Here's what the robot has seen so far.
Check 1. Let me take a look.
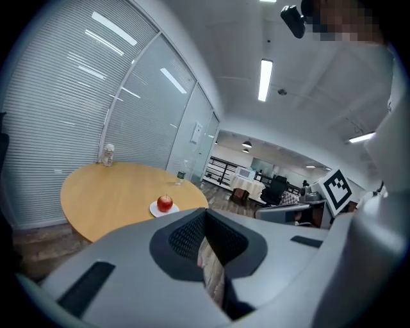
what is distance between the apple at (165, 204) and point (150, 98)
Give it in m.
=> 1.22 metres
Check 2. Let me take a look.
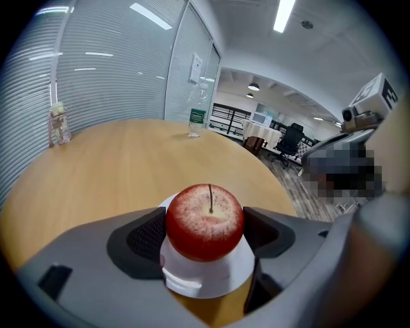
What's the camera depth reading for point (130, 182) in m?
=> 0.16 metres
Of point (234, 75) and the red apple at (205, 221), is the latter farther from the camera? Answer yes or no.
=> no
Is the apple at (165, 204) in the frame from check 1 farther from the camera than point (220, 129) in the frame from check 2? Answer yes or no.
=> no
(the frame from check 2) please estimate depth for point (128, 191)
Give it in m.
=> 0.15 metres
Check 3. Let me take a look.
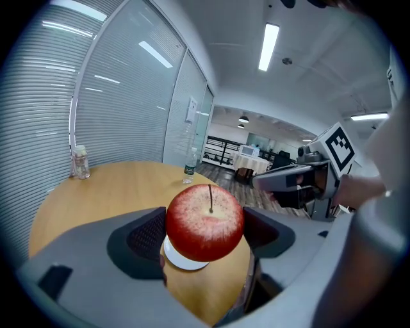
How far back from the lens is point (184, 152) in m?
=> 2.04 metres
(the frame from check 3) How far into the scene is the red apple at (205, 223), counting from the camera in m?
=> 0.06 metres
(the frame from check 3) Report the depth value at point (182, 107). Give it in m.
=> 1.47 metres
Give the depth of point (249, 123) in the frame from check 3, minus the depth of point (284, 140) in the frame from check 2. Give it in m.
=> 1.96 metres
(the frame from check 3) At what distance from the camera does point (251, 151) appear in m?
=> 2.31 metres
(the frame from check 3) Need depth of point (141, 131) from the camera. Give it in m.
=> 0.90 metres
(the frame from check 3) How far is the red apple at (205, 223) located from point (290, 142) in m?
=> 5.55 metres
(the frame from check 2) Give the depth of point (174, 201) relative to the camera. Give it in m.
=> 0.09 metres
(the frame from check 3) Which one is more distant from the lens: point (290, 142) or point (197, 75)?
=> point (290, 142)
